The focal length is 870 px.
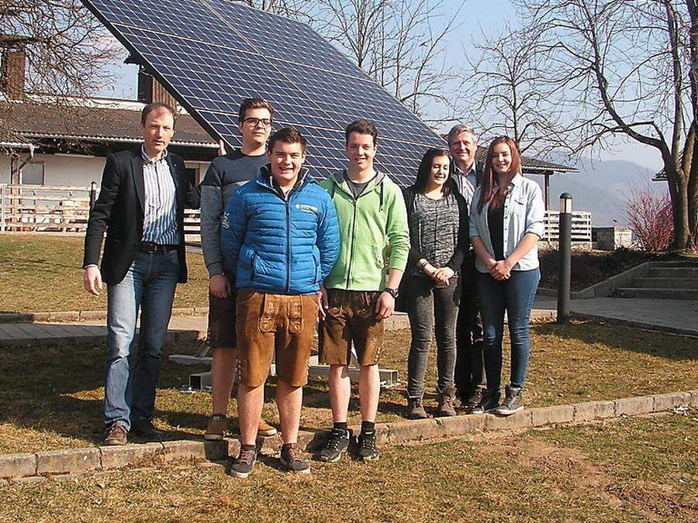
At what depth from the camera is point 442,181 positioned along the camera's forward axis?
5962 millimetres

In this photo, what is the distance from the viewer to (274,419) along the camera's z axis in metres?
5.86

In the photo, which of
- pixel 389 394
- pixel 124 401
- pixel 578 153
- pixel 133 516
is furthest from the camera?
pixel 578 153

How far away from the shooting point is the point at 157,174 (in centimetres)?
547

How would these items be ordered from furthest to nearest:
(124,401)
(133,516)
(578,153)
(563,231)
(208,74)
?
(578,153), (563,231), (208,74), (124,401), (133,516)

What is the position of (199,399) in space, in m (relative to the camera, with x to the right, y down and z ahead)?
(-1.10, 1.02, 6.39)

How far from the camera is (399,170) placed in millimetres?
8485

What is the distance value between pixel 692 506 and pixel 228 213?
289cm

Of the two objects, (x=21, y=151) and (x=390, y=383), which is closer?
(x=390, y=383)

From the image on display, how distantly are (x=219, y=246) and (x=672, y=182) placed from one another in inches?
781

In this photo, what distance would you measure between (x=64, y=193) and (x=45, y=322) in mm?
17909

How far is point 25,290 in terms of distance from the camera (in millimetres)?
13329

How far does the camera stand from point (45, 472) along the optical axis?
4572 millimetres

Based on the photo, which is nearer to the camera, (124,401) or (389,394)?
(124,401)

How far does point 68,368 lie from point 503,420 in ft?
12.5

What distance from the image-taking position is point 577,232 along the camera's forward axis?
110ft

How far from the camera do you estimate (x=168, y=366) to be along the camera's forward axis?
7.79 metres

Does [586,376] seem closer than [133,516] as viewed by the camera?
No

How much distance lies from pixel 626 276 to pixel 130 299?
13.2 metres

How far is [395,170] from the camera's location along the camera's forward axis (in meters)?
8.41

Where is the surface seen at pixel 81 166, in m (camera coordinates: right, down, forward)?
(-9.35, -3.33, 30.04)

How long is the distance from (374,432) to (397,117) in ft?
18.8

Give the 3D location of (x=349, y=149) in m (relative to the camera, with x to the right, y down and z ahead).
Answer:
(0.00, -0.69, 5.32)
